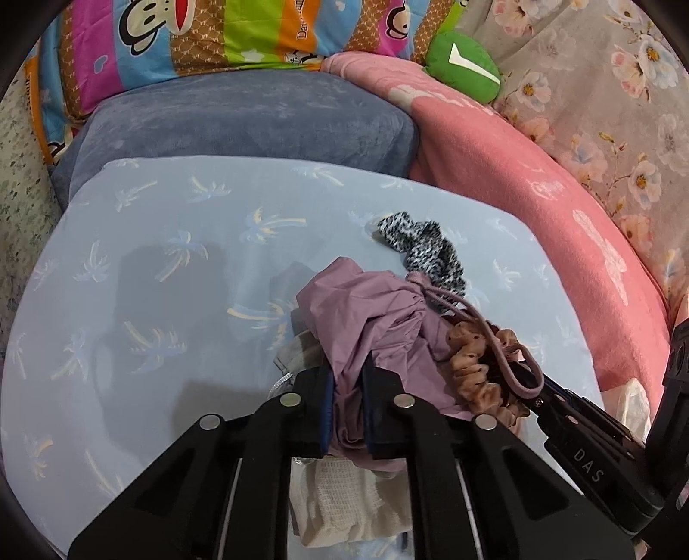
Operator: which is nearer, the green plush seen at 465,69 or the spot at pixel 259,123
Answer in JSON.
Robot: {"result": "spot at pixel 259,123"}
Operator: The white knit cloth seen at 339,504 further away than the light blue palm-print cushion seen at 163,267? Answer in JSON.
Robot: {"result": false}
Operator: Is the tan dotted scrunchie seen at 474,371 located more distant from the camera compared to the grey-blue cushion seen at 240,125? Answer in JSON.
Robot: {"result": false}
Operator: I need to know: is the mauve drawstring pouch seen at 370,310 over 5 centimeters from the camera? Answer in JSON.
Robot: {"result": true}
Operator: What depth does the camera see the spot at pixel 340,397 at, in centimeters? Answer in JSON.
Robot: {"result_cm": 9.5}
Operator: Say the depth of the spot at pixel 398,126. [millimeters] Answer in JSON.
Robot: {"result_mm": 519}
